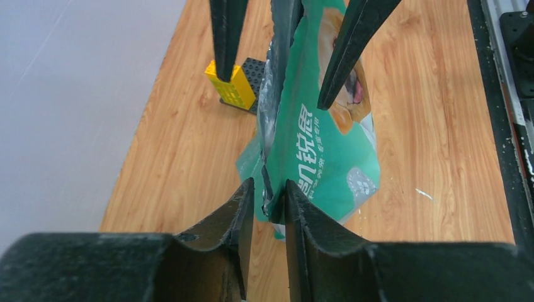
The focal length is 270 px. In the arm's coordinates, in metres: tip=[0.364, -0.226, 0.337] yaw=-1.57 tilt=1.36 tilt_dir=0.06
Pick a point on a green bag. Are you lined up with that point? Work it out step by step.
Green bag: pixel (323, 148)
Where the gripper would land if lowered vertically: (323, 252)
Gap right in the picture ~ 0.029 m
Gap up in the picture ~ 0.044 m
Picture right, in the arm's axes = (cos(yaw), sin(yaw)) = (cos(-1.57), sin(-1.57)) = (0.001, -1.000)
Picture up, in the arm's axes = (-sin(yaw), cos(yaw)) = (1.000, 0.001)
Move = gap right * picture right + gap up * picture up = 0.029 * (0.001, -1.000) + 0.044 * (1.000, 0.001) = (0.044, -0.029) m
Target = tip + move = (0.364, -0.226) + (0.044, -0.029) = (0.408, -0.255) m
Length of the move = sqrt(0.044**2 + (-0.029)**2) = 0.053 m
Lined up (within 0.02 m)? 0.053 >= 0.02, so no
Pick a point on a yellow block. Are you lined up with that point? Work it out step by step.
Yellow block: pixel (236, 92)
Where the gripper would land if lowered vertically: (323, 252)
Gap right in the picture ~ -0.133 m
Gap up in the picture ~ 0.280 m
Picture right, in the arm's axes = (cos(yaw), sin(yaw)) = (cos(-1.57), sin(-1.57)) = (0.001, -1.000)
Picture up, in the arm's axes = (-sin(yaw), cos(yaw)) = (1.000, 0.001)
Move = gap right * picture right + gap up * picture up = -0.133 * (0.001, -1.000) + 0.280 * (1.000, 0.001) = (0.280, 0.133) m
Target = tip + move = (0.364, -0.226) + (0.280, 0.133) = (0.644, -0.093) m
Length of the move = sqrt(0.280**2 + 0.133**2) = 0.310 m
Lined up (within 0.02 m)? 0.310 >= 0.02, so no
